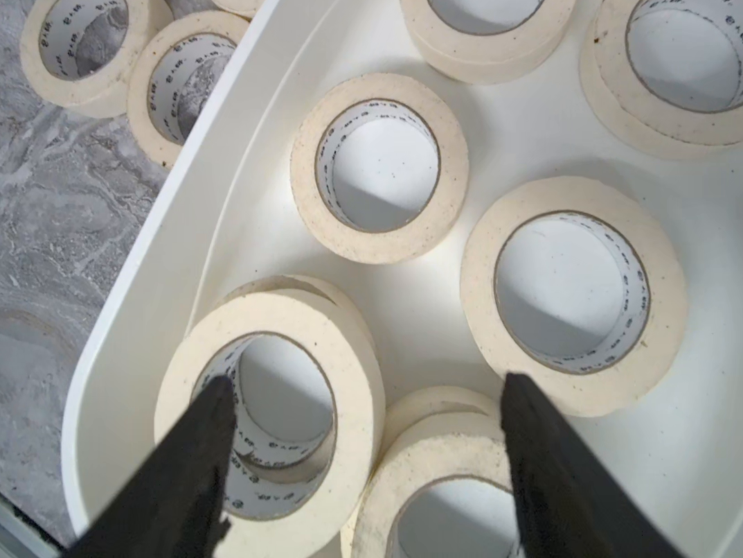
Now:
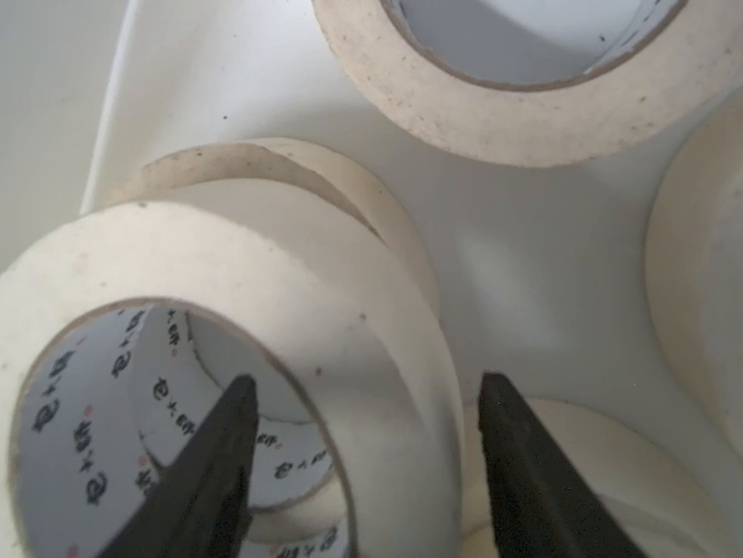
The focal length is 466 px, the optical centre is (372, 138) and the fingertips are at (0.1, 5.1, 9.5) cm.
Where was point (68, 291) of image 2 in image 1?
[214, 339]
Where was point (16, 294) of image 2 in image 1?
[190, 346]
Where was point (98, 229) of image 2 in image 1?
[226, 309]
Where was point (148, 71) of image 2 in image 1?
[222, 251]
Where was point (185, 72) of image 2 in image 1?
[236, 250]
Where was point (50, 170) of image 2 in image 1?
[178, 306]
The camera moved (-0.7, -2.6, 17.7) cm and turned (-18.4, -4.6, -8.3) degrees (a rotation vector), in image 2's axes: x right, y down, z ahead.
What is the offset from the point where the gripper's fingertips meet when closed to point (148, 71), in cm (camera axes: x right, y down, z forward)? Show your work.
In image 1: (222, 251)
Lens distortion: small
With the camera's turn undone = (222, 251) rotated by (18.4, 4.6, 8.3) degrees = (261, 80)
Parallax in x = 261 − 148 = 113 px
Pixels from centre = 261 − 372 = -111 px
Depth = (focal length × move right − pixels from centre × move ahead) ÷ parallax = (466 × (-0.7) − (-111) × 17.7) ÷ 113 = (-326.2 − (-1964.7)) ÷ 113 = 1638.5 ÷ 113 = 14.5 cm
Right of the camera ≈ -6.9 cm
Down from the camera ≈ -1.9 cm
From the fingertips = (right, down, depth) − fingertips = (-6.9, -1.9, 14.5) − (0.1, 5.1, 9.5) = (-7.0, -7.0, 5.0) cm
Would closing now pinch that exact spot? no
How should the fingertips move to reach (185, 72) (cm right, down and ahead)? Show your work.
In image 1: (236, 250)
Lens distortion: small
With the camera's turn undone = (236, 250) rotated by (18.4, 4.6, 8.3) degrees = (275, 81)
Parallax in x = 275 − 185 = 90 px
Pixels from centre = 275 − 372 = -97 px
Depth = (focal length × move right − pixels from centre × move ahead) ÷ parallax = (466 × (-0.7) − (-97) × 17.7) ÷ 90 = (-326.2 − (-1716.9)) ÷ 90 = 1390.7 ÷ 90 = 15.5 cm
Right of the camera ≈ -6.2 cm
Down from the camera ≈ -2.0 cm
From the fingertips = (right, down, depth) − fingertips = (-6.2, -2.0, 15.5) − (0.1, 5.1, 9.5) = (-6.3, -7.1, 6.0) cm
Would closing now pinch that exact spot? no
